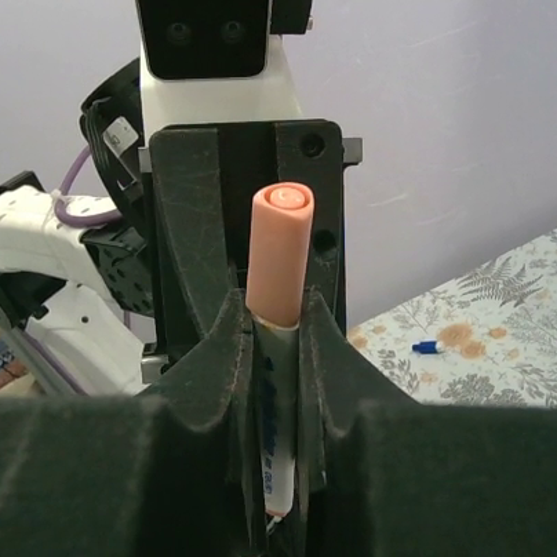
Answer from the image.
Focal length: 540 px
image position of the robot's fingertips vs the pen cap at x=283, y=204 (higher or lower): lower
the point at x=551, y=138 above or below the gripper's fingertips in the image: above
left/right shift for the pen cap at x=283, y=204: right 1mm
